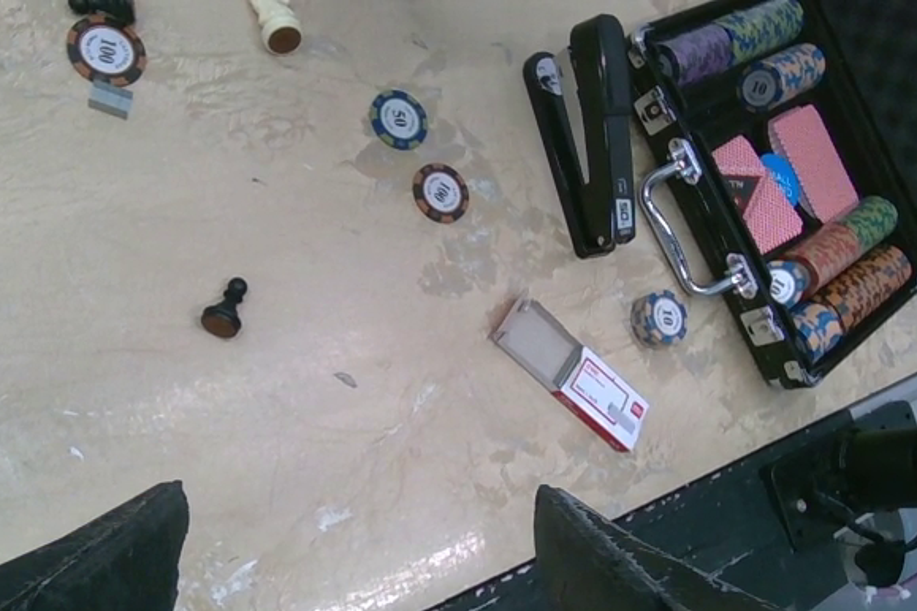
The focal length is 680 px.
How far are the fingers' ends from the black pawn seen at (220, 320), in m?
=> 0.230
